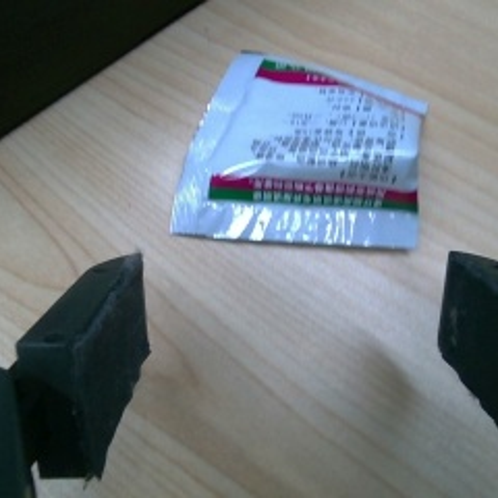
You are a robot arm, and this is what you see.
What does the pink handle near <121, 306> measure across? Pink handle not found.
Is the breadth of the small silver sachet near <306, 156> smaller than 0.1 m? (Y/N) Y.
